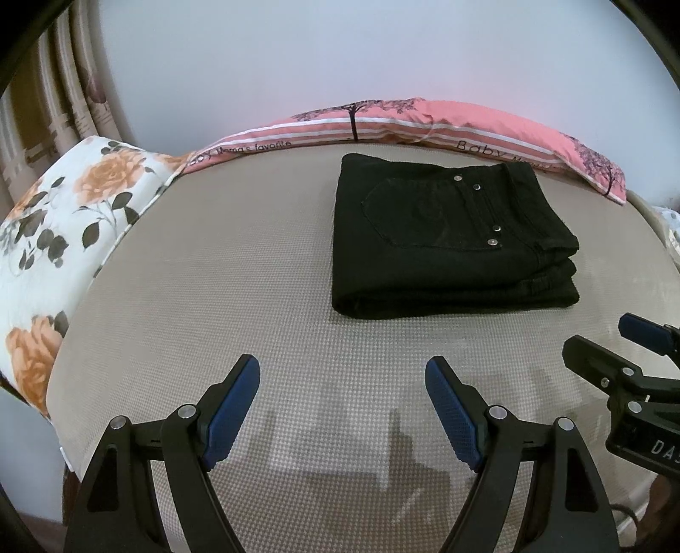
camera depth of the black pants at (451, 238) (millimeters) = 220
range to the beige mattress at (213, 298) (millimeters) = 247
the long pink pillow at (468, 132) camera range (millimeters) = 351
distance from camera to point (402, 169) (millimeters) = 293
the black pants at (451, 238) to the beige mattress at (213, 298) straight line (millimeters) = 239
range to point (398, 263) (millimeters) = 206
point (531, 174) depth from viewpoint (millimeters) = 231
